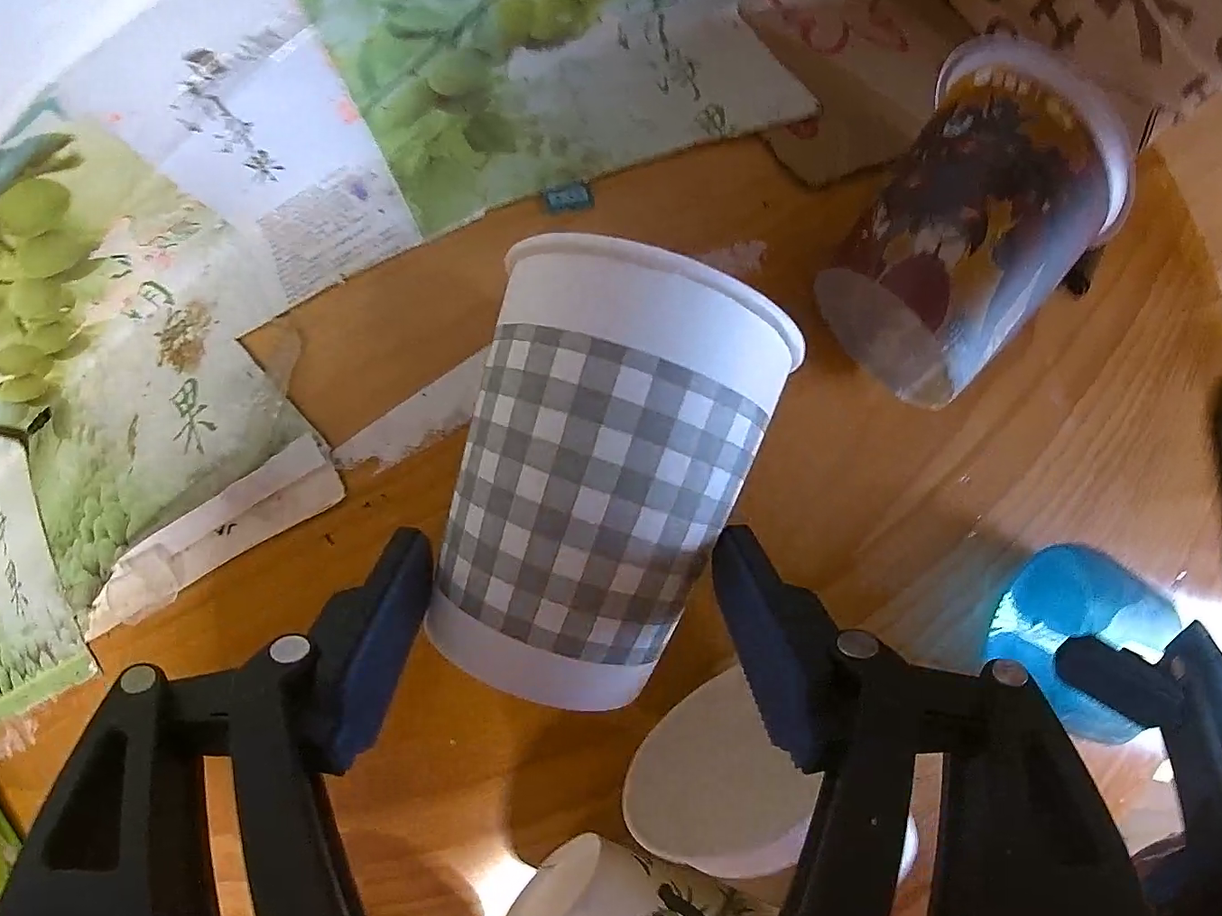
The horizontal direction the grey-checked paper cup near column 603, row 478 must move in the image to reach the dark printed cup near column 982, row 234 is right.
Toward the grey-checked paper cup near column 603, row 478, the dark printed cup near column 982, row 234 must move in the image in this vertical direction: down.
